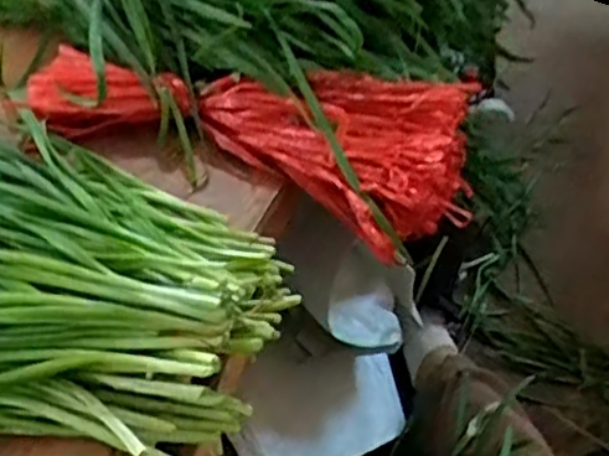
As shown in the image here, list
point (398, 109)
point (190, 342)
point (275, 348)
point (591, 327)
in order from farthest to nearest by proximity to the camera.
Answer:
point (591, 327) → point (275, 348) → point (398, 109) → point (190, 342)

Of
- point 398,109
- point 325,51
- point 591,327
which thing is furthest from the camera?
point 591,327

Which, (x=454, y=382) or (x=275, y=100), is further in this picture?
(x=454, y=382)

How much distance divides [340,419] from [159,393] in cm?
40.7

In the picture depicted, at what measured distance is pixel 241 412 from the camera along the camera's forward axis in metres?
0.387

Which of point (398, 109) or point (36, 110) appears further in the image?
point (36, 110)

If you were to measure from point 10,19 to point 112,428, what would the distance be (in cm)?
51.4

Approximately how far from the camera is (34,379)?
393 mm

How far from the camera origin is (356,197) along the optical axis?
47.7 centimetres

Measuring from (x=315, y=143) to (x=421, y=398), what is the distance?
410 mm

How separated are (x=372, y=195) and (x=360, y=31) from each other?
0.384 feet

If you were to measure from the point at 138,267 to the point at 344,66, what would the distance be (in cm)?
23.0

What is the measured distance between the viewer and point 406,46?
541 mm

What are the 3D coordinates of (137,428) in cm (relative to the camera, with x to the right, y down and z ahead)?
(-8.3, 10.0, 38.5)

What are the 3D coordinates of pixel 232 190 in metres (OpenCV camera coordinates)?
(-0.049, -0.026, 0.525)

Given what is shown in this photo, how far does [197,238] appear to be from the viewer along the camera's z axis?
1.482 feet

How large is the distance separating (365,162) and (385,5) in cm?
12.7

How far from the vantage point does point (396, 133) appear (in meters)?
0.502

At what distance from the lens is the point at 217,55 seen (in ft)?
1.838

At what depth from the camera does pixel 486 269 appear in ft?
3.210

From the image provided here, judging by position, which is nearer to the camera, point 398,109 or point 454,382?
point 398,109

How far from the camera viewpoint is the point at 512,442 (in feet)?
2.127

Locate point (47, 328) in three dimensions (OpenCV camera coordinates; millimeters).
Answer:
(-131, 52, 397)
